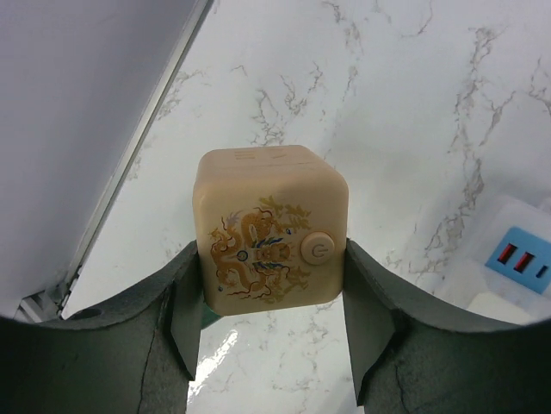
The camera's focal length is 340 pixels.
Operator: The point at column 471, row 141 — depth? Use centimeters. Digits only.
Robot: 22.7
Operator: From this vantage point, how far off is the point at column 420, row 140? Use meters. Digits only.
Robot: 0.239
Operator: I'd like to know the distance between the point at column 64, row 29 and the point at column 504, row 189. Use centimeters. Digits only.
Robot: 34.0
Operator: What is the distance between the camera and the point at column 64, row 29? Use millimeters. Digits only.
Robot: 255
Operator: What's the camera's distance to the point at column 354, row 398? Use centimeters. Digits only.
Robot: 28.4
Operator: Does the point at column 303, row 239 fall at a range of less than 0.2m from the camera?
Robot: Yes.
